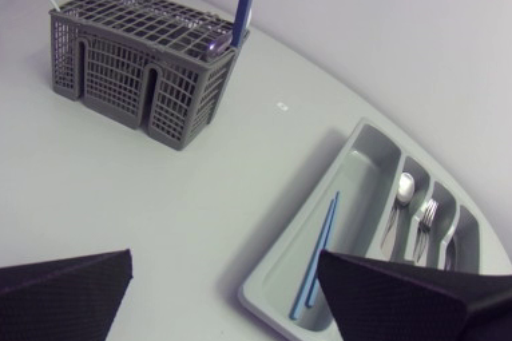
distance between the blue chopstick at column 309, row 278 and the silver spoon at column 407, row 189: 25.0 centimeters.
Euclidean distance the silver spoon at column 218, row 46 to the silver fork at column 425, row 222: 39.4 centimeters.
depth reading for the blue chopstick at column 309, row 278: 28.6 centimeters.
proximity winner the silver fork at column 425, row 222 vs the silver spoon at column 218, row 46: The silver spoon.
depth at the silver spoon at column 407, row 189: 41.5 centimeters.
